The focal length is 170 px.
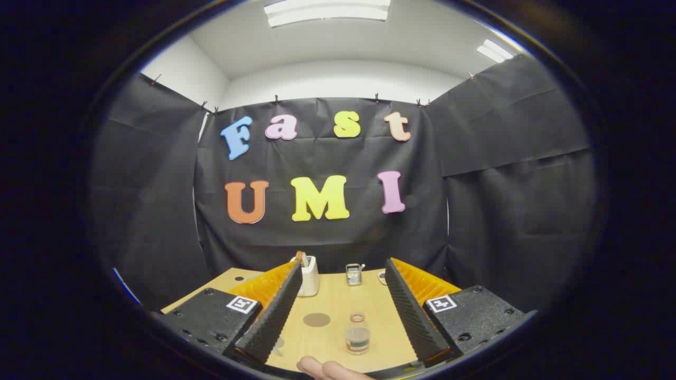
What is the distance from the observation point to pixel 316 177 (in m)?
1.052

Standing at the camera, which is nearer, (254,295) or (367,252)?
(254,295)

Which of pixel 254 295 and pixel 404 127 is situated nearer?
pixel 254 295

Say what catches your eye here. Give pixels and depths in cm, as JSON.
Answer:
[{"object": "tabletop", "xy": [338, 305], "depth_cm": 55.6}]

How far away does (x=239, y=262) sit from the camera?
933 millimetres

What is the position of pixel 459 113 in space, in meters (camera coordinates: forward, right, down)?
(0.845, 0.800, -0.654)

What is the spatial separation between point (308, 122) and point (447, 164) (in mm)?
1038

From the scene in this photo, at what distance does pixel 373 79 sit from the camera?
49.17 inches

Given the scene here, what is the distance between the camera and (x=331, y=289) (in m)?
0.692

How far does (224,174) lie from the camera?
1.012 meters

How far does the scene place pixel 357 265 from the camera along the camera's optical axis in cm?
81.6

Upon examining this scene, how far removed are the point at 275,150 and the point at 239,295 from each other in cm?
113.4

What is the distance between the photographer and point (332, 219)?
1.015 meters

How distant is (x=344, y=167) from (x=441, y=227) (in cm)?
82.4

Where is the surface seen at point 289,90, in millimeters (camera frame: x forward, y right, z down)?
(1206, -473, -1080)

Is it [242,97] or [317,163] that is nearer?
[317,163]

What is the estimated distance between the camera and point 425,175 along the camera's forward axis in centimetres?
109.8

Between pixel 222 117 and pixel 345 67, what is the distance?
1.322m
